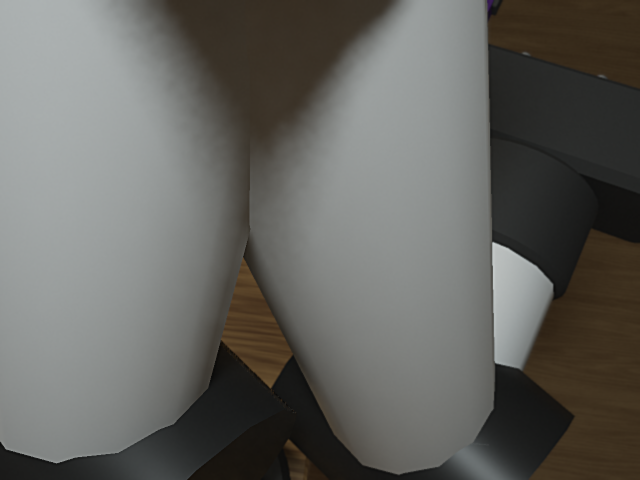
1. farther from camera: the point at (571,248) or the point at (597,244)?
The point at (597,244)
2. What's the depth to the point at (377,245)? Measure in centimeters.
15.6 cm
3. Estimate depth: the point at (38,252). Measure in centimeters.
13.5 cm
